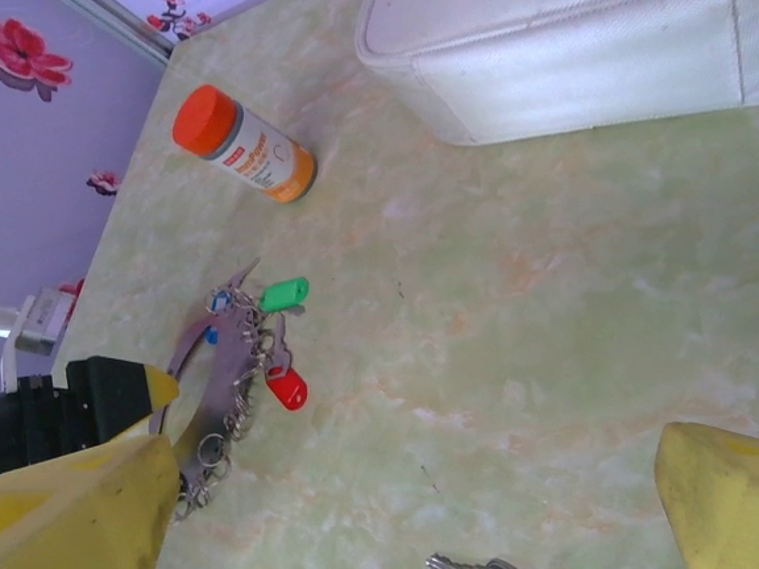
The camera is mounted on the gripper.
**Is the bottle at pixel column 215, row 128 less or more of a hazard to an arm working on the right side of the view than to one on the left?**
less

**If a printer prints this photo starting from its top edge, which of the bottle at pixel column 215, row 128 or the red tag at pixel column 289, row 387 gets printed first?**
the bottle

